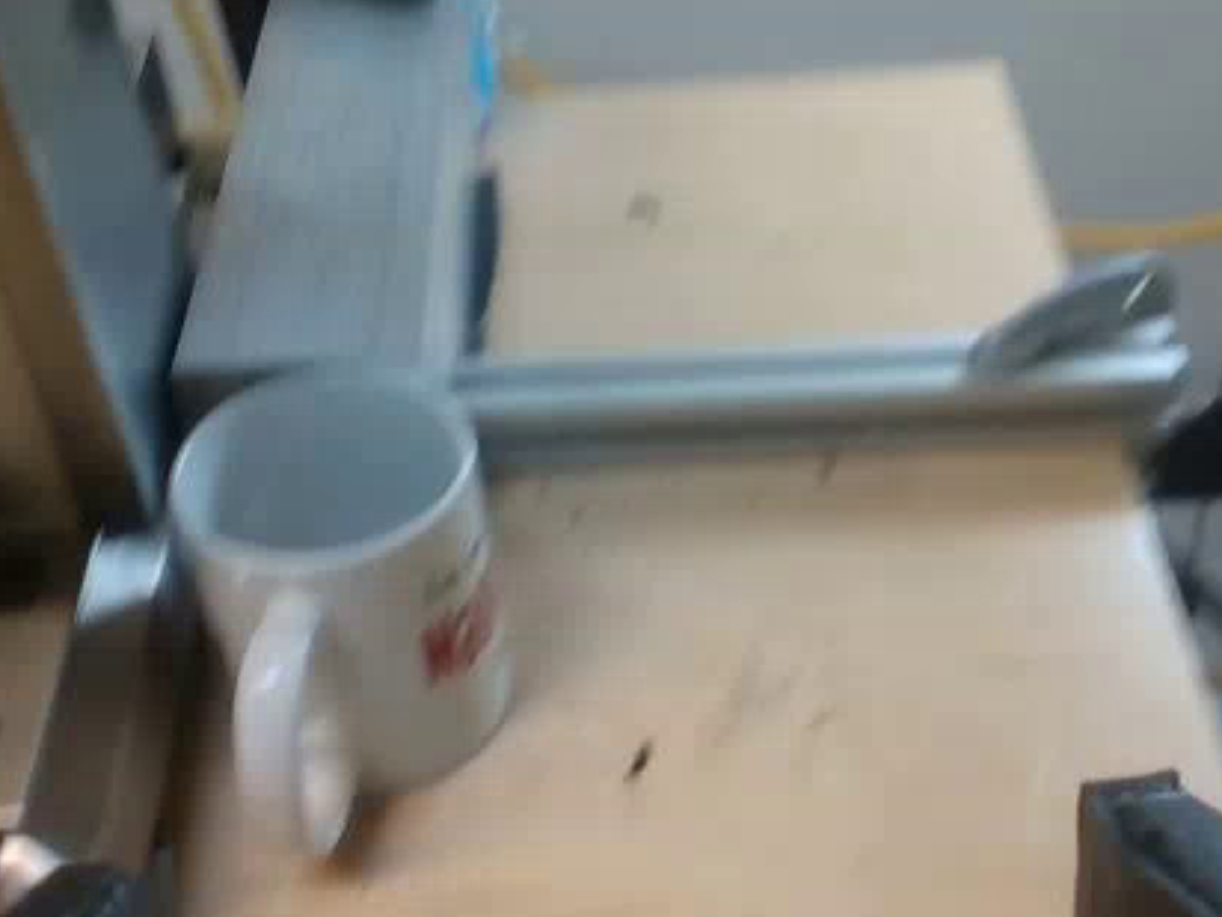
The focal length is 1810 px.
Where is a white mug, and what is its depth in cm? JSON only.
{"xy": [324, 494], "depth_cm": 51.9}
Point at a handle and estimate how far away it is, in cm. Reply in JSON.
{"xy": [292, 761], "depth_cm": 44.6}
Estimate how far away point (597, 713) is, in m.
0.529
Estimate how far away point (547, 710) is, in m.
0.532
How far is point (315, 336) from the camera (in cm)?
54.6
